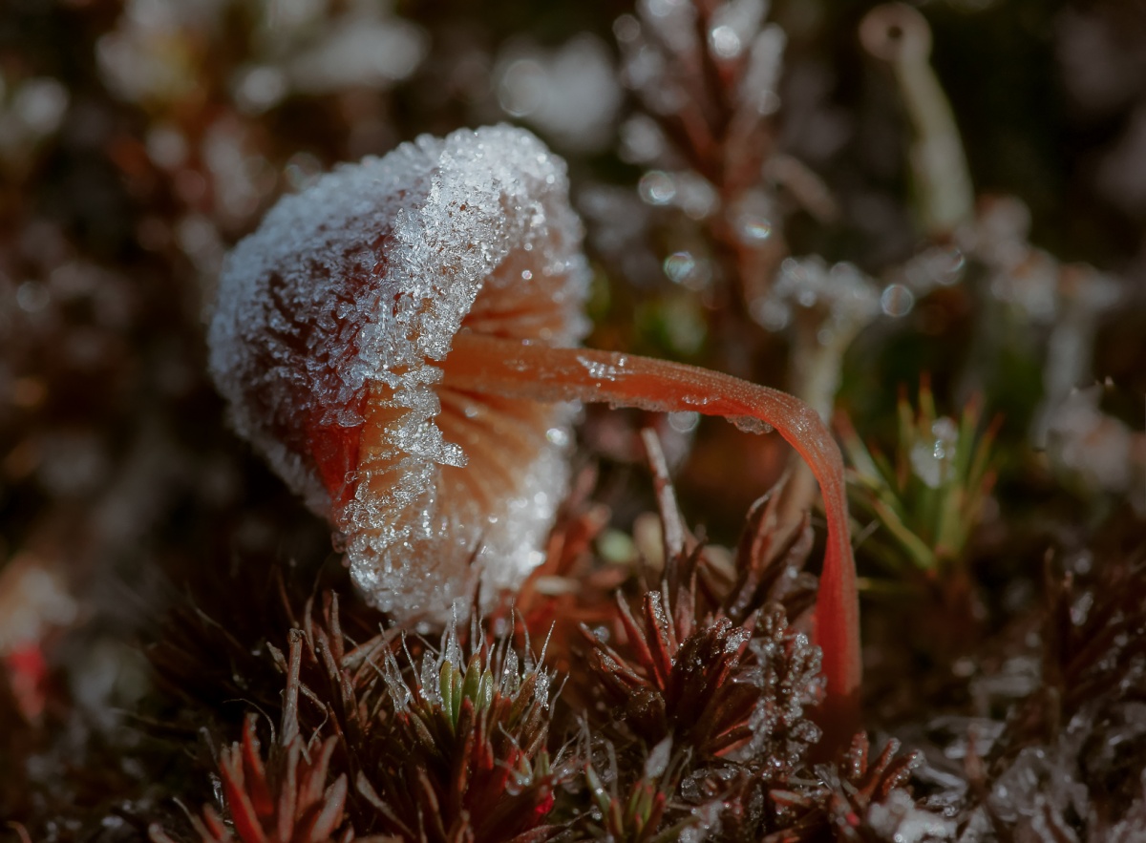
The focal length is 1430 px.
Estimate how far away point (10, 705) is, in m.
0.06
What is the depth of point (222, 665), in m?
0.05
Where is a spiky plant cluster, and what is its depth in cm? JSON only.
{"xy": [923, 487], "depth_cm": 5.6}
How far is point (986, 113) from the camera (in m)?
0.07
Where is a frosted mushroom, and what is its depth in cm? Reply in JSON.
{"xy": [456, 373], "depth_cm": 5.2}
